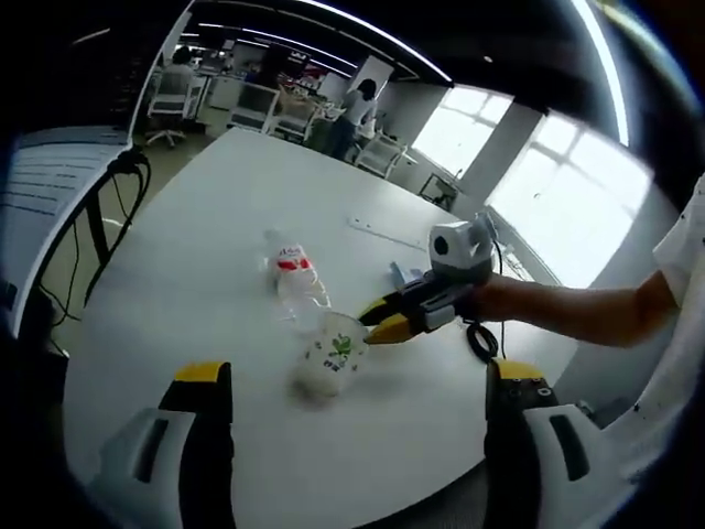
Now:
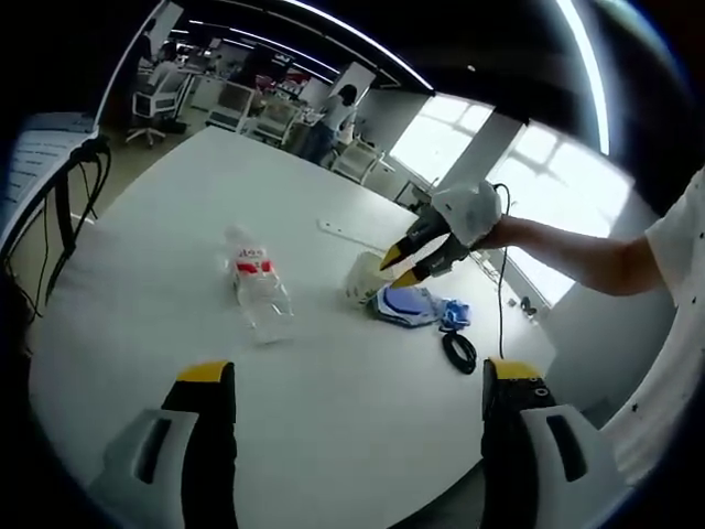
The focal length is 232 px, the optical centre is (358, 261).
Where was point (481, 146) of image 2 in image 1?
[503, 137]
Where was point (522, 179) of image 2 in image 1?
[544, 170]
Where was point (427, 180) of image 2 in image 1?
[451, 172]
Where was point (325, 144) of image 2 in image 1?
[347, 139]
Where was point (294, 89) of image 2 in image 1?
[312, 85]
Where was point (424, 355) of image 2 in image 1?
[447, 346]
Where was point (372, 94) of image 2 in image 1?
[391, 87]
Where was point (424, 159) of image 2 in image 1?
[447, 151]
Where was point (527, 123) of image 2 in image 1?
[546, 114]
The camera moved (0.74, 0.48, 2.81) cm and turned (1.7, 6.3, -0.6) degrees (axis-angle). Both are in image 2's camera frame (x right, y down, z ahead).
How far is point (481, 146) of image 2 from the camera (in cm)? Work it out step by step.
In image 1: (503, 137)
Lens distortion: too large to triangulate
Depth ~ 265.0 cm
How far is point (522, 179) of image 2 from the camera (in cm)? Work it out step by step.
In image 1: (544, 170)
Lens distortion: too large to triangulate
Depth ~ 218.4 cm
